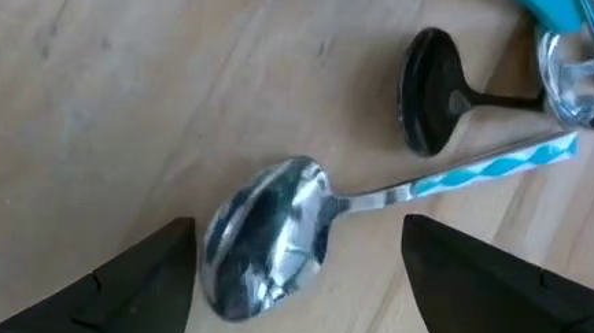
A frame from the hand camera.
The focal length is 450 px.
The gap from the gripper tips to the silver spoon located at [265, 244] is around 1.3 cm.
